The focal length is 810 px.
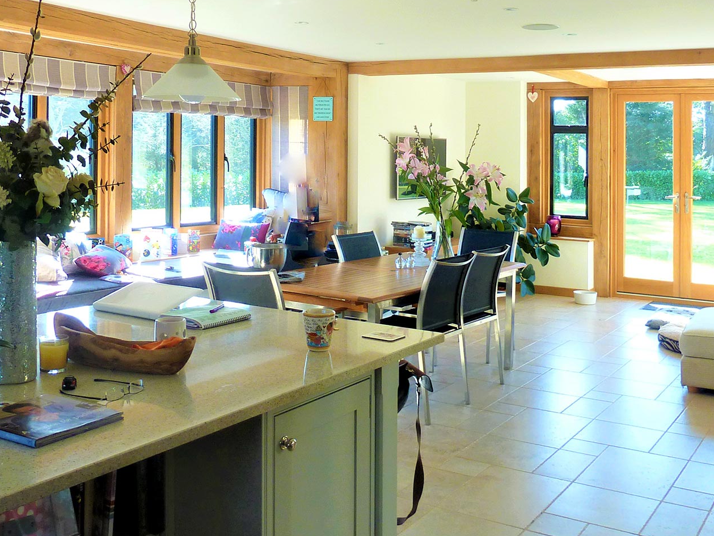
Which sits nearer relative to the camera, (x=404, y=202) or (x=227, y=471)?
(x=227, y=471)

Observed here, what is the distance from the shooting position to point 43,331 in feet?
7.90

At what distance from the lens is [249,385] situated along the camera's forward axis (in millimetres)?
1919

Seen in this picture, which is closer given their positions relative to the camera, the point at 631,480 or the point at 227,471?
the point at 227,471

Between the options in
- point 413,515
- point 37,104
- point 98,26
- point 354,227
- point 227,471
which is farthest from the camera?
point 354,227

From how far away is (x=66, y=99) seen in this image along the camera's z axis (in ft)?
20.2

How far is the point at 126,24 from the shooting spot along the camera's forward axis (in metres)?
5.23

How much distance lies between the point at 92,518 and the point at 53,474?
2.45ft

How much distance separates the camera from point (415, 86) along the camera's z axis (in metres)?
8.05

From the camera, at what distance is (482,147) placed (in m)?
8.87

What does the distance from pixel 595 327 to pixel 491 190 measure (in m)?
2.28

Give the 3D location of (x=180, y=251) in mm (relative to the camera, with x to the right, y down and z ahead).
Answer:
(-1495, -142, 6914)

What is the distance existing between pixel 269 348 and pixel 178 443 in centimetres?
75

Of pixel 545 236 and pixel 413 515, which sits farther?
pixel 545 236

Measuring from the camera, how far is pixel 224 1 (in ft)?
14.8

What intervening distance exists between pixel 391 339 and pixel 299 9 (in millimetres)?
2904

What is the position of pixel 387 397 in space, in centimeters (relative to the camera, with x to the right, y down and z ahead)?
(9, 37, 234)

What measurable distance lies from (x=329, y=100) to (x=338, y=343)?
16.9ft

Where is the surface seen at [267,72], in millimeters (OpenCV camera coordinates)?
(-834, -1820, 7446)

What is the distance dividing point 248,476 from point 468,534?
1.49 metres

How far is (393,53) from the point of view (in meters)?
6.56

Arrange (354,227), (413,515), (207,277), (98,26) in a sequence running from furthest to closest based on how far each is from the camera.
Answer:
(354,227)
(98,26)
(207,277)
(413,515)

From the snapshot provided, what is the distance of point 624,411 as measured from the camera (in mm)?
4723
